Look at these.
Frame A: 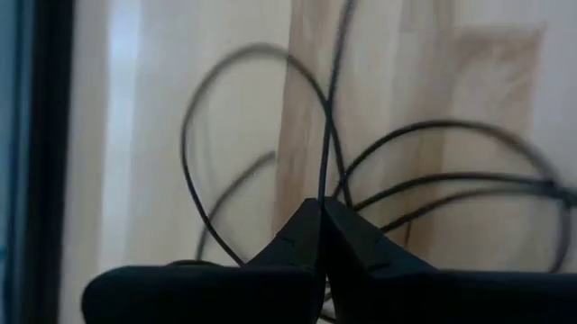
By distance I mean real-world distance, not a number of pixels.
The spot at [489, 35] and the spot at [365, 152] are 55 mm apart.
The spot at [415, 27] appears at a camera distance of 103 mm.
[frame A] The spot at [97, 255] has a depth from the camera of 165 mm.
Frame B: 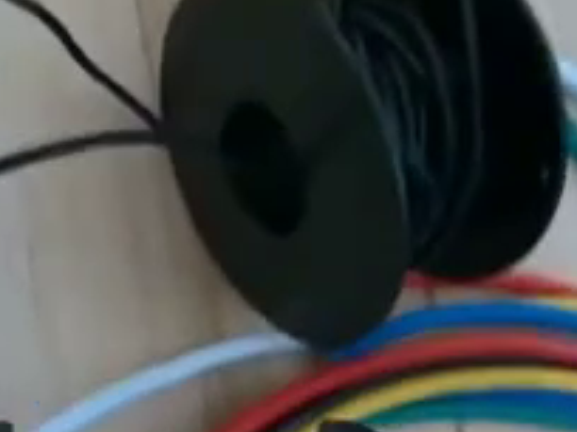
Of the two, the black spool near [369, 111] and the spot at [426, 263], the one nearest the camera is the black spool near [369, 111].
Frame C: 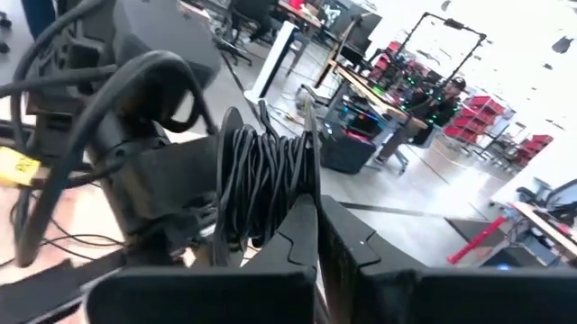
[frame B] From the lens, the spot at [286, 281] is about 172 mm away.
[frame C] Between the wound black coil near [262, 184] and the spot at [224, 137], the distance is 25 mm.
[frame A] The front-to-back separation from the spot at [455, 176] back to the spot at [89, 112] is 67 mm.
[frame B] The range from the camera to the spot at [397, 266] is 152 mm.
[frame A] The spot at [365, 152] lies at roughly 110 mm from the camera.
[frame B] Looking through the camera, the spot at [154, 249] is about 185 mm away.
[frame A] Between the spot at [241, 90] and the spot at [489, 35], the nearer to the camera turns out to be the spot at [489, 35].
